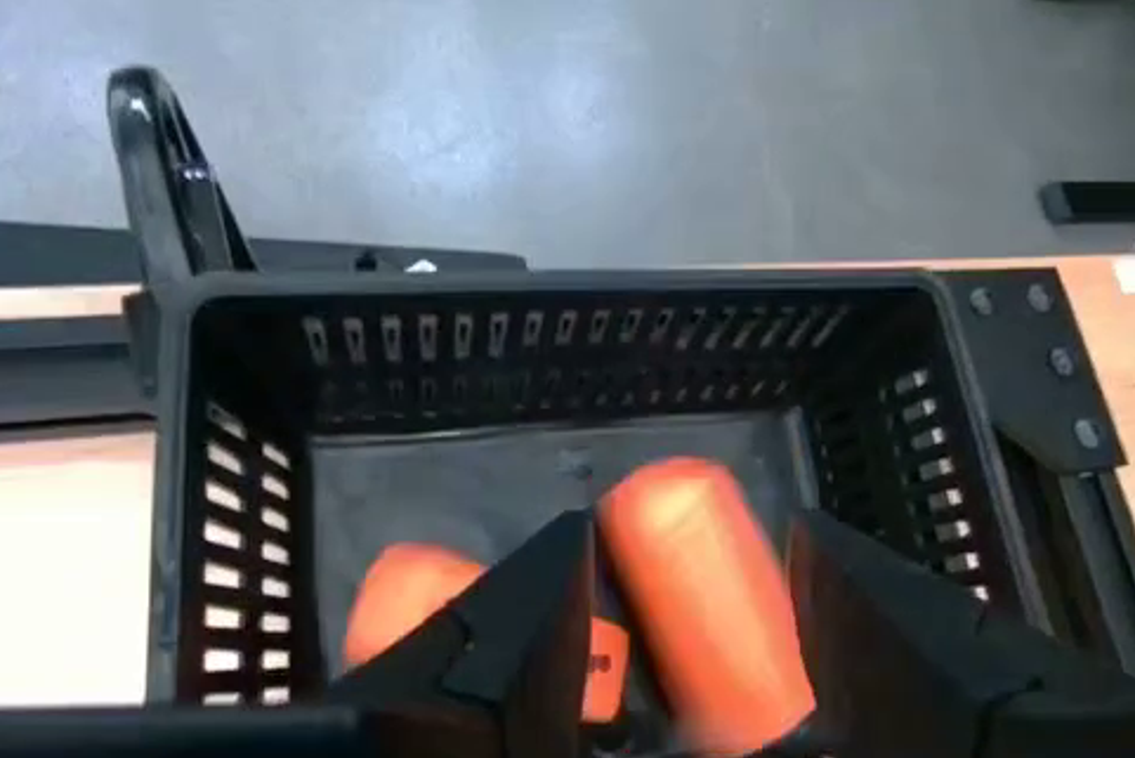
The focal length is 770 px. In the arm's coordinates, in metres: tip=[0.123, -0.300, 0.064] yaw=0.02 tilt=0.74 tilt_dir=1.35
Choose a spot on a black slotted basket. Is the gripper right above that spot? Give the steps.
Black slotted basket: at (253, 487)
Spot straight below the gripper: (627, 588)
Offset right in the picture: about -0.072 m
Offset up in the picture: about 0.015 m
Picture right, in the arm's axes = (cos(yaw), sin(yaw)) = (cos(0.02), sin(0.02)) = (1.000, 0.020)
Picture up, in the arm's axes = (-sin(yaw), cos(yaw)) = (-0.020, 1.000)
Move = offset right * picture right + offset up * picture up = -0.072 * (1.000, 0.020) + 0.015 * (-0.020, 1.000) = (-0.072, 0.014) m
New position = tip + move = (0.123, -0.300) + (-0.072, 0.014) = (0.051, -0.286) m
Length of the move = sqrt((-0.072)^2 + 0.014^2) = 0.073 m
Lined up (within 0.02 m)? 0.073 >= 0.02, so no
